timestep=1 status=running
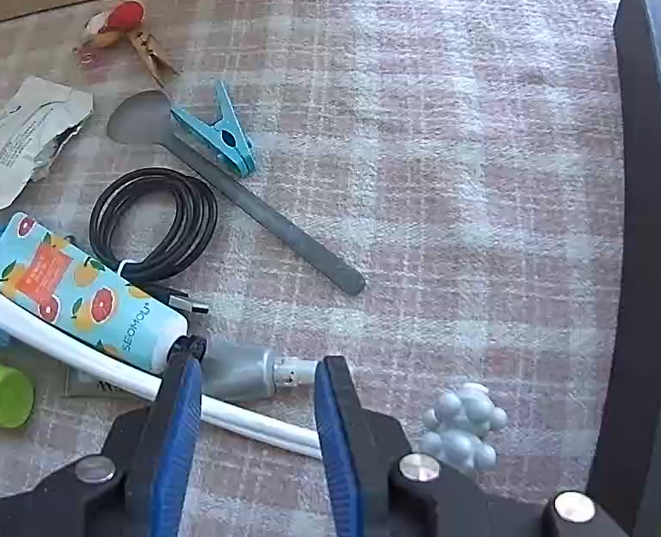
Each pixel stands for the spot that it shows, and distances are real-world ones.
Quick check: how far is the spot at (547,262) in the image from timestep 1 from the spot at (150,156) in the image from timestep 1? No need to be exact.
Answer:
7 inches.
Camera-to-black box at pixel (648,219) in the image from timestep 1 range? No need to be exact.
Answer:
7 inches.
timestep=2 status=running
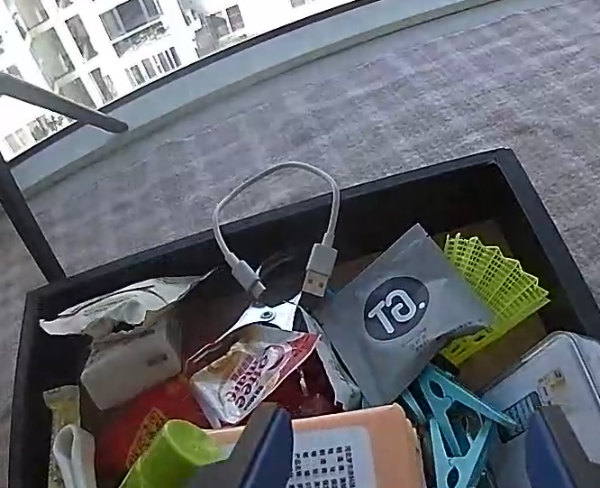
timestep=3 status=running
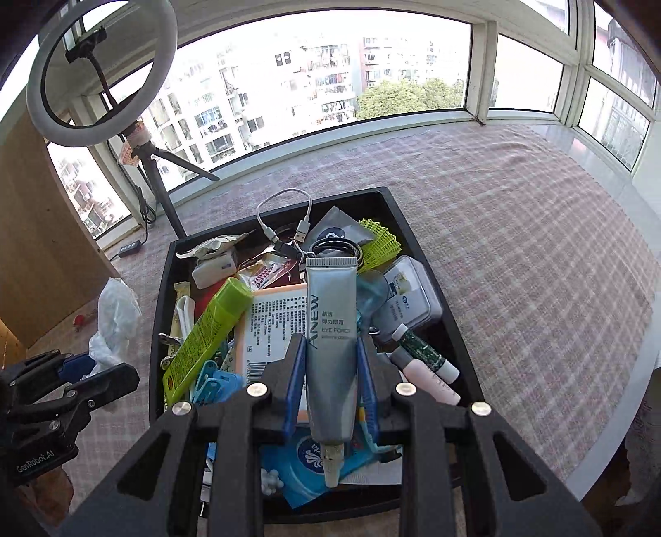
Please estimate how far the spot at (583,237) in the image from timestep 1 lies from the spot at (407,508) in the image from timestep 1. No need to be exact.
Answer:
6 inches.
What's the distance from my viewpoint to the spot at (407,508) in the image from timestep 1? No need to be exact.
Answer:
3 inches.
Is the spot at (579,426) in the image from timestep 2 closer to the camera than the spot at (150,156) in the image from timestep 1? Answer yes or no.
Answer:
Yes.
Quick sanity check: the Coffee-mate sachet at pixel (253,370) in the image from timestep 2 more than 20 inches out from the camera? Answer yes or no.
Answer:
No.
